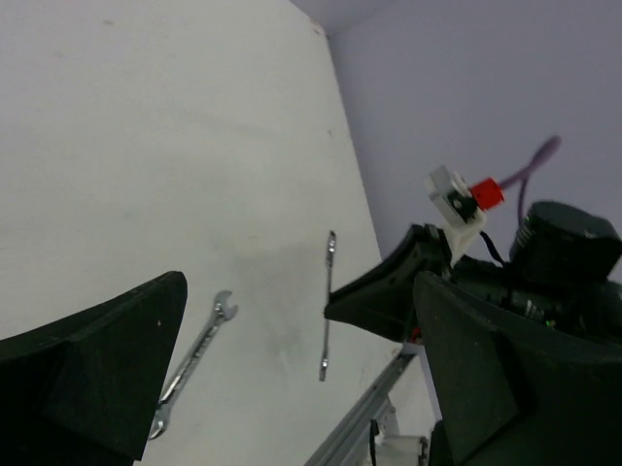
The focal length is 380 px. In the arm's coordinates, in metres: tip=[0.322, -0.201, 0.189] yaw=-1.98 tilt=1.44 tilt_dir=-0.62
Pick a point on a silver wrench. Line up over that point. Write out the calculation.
Silver wrench: pixel (224, 313)
Where the gripper would land: (50, 334)
Gap right in the picture: about 0.154 m
Gap up in the picture: about 0.047 m
Picture right, in the arm's axes = (cos(yaw), sin(yaw)) = (cos(-1.98), sin(-1.98)) = (-0.398, -0.917)
Picture up, in the arm's axes = (-sin(yaw), cos(yaw)) = (0.917, -0.398)
Move = gap right * picture right + gap up * picture up = 0.154 * (-0.398, -0.917) + 0.047 * (0.917, -0.398) = (-0.018, -0.160) m
New position = tip + move = (0.322, -0.201) + (-0.018, -0.160) = (0.304, -0.361) m
Length of the move = sqrt((-0.018)^2 + (-0.160)^2) = 0.161 m
Lined up already (within 0.02 m)? 0.161 >= 0.02, so no
